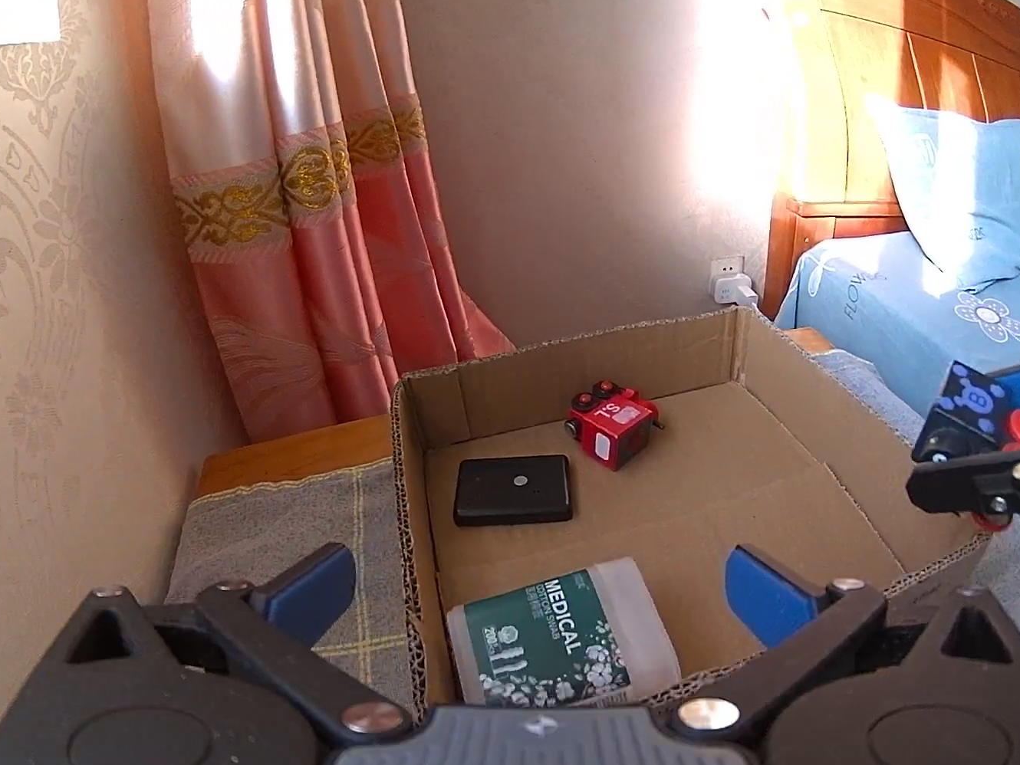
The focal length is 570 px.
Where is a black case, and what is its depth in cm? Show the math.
Pixel: (513, 491)
Edge pixels: (455, 494), (570, 487)
Size in pixels = √((570 - 455)² + (494 - 487)²) = 115 px
Physical size ≈ 6.8 cm
Depth = focal length · physical size / size in pixels = 570 · 6.8 / 115 = 33.7 cm
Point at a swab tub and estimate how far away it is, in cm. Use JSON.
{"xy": [563, 647], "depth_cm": 20.9}
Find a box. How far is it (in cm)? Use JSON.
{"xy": [791, 389], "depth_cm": 35.3}
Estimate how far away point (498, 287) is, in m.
1.09
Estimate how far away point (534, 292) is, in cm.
112.0
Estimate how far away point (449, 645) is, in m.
0.23
